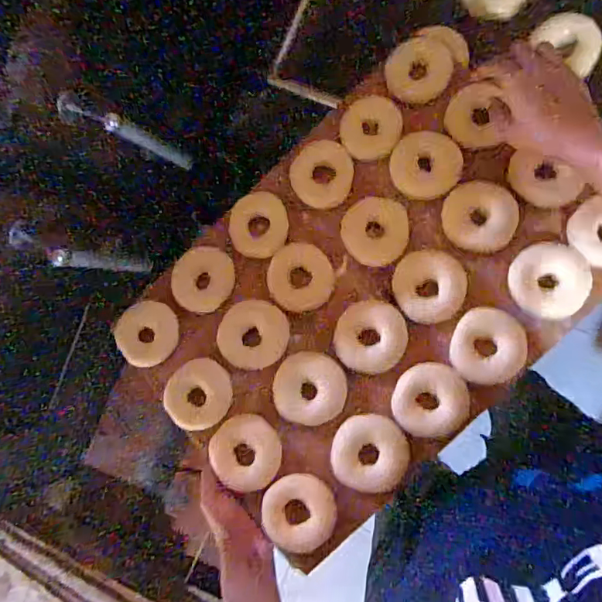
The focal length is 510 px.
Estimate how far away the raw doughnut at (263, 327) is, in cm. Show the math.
Edges: (216, 335), (290, 335)
Physical size ≈ 9.7 cm
Apparent size = 290 - 216 = 74 px
Depth = focal length · physical size / apparent size = 510 · 9.7 / 74 = 66.9 cm
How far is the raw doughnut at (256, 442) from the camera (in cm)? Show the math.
Edges: (245, 413), (245, 493)
Physical size ≈ 10.0 cm
Apparent size = 493 - 413 = 80 px
Depth = focal length · physical size / apparent size = 510 · 10.0 / 80 = 63.8 cm
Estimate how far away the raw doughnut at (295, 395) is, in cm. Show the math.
Edges: (272, 388), (347, 388)
Physical size ≈ 9.7 cm
Apparent size = 347 - 272 = 75 px
Depth = focal length · physical size / apparent size = 510 · 9.7 / 75 = 66.0 cm
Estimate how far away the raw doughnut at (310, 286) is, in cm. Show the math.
Edges: (300, 242), (300, 313)
Physical size ≈ 9.4 cm
Apparent size = 313 - 242 = 71 px
Depth = focal length · physical size / apparent size = 510 · 9.4 / 71 = 67.5 cm
